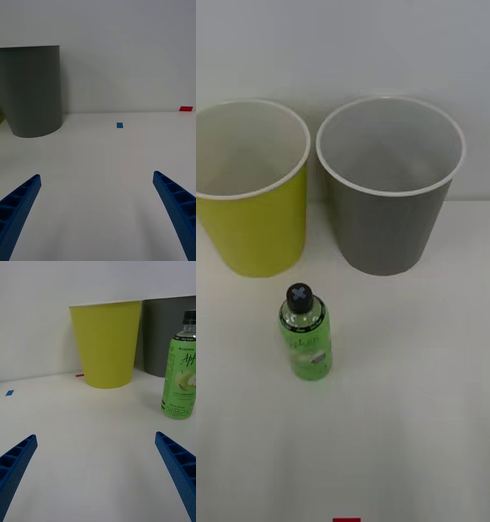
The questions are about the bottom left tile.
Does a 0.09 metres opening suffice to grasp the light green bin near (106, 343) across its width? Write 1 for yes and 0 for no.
0

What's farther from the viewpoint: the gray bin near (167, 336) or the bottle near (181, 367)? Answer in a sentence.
Out of the gray bin near (167, 336) and the bottle near (181, 367), the one further from the camera is the gray bin.

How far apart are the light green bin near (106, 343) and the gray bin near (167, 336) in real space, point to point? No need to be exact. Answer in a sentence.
The Euclidean distance from the light green bin near (106, 343) to the gray bin near (167, 336) measures 0.18 metres.

